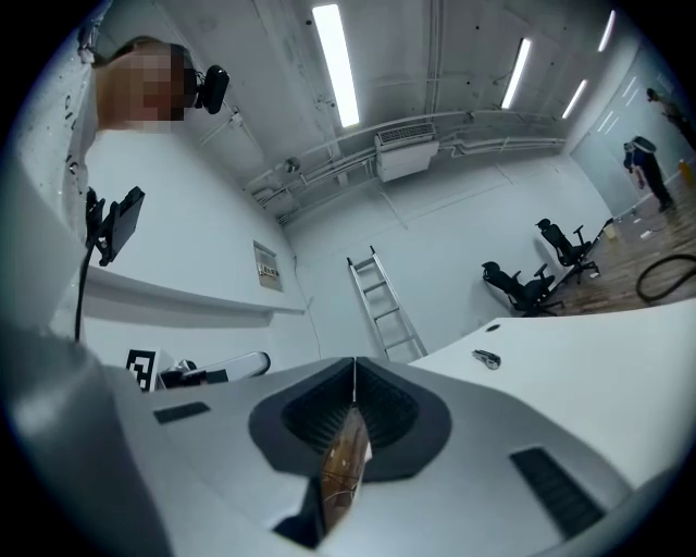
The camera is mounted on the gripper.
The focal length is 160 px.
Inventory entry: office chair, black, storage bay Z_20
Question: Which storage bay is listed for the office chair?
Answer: The listed storage bay is Z_20.

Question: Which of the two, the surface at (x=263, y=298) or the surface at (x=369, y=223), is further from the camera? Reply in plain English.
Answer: Comparing how far the surface at (x=263, y=298) and the surface at (x=369, y=223) are from the camera, the farther is the surface at (x=369, y=223).

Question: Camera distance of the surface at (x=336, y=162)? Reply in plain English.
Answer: The surface at (x=336, y=162) has a depth from the camera of 2.13 m.

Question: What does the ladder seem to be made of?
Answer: Metal, probably aluminium.

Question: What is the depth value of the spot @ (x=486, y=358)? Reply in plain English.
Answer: From the lens, the spot @ (x=486, y=358) is about 0.35 m away.

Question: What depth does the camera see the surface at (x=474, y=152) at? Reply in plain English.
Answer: The camera's distance to the surface at (x=474, y=152) comes out to 2.15 m.

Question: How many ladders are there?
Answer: There is one ladder.

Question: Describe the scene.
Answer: A wide fisheye view shows a white-walled room with long ceiling lights, exposed pipes and a wood-look floor. A grey gripper with dark jaws fills the bottom, beside a white table. A person with a blurred face is close at the upper left, with black office chairs and other people farther back on the right.

